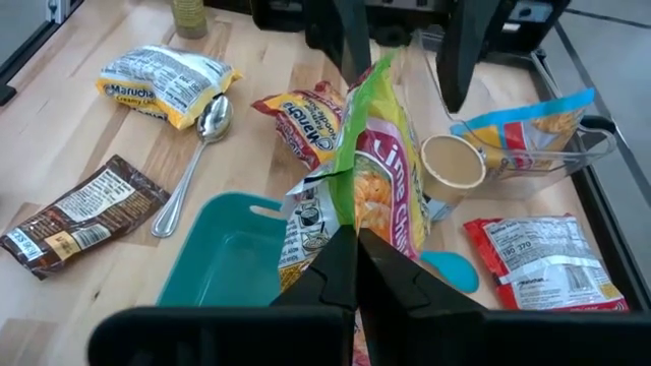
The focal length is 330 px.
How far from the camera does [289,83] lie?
46.4 centimetres

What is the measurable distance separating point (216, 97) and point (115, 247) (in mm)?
198

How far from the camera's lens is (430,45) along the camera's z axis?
21.97 inches

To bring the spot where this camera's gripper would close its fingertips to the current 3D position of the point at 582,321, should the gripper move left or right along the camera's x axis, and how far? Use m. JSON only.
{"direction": "right", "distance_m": 0.017}

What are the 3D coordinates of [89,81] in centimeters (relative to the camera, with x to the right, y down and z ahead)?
(-29.3, -12.7, 40.7)

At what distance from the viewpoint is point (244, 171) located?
37.4 centimetres

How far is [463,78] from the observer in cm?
15.1

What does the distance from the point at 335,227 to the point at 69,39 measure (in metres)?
0.524

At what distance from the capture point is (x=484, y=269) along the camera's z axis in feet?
1.164

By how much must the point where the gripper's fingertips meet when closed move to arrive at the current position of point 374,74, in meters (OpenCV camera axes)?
(0.009, -0.061, 0.019)

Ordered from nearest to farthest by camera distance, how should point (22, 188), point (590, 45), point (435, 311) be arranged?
point (435, 311), point (22, 188), point (590, 45)

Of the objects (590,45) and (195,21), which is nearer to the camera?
(195,21)

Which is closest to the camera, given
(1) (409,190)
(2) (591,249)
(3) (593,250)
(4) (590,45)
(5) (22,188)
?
(1) (409,190)

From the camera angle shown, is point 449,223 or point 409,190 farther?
point 449,223

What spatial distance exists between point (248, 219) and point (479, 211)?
271 mm

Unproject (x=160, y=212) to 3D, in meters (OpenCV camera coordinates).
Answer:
(-0.166, 0.029, 0.331)

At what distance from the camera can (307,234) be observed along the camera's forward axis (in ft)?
0.371

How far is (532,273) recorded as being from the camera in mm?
318

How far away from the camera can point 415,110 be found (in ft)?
1.558

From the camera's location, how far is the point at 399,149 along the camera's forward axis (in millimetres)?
127

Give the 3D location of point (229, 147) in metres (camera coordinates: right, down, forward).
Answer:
(-0.112, -0.042, 0.388)

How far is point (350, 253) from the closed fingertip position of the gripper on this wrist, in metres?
0.028

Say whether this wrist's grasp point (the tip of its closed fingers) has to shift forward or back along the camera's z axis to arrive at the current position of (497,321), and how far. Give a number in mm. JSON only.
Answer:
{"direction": "back", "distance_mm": 75}

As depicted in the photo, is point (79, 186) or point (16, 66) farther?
point (16, 66)

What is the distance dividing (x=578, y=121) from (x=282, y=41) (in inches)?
15.84

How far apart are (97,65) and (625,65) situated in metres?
3.378

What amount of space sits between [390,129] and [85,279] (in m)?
0.305
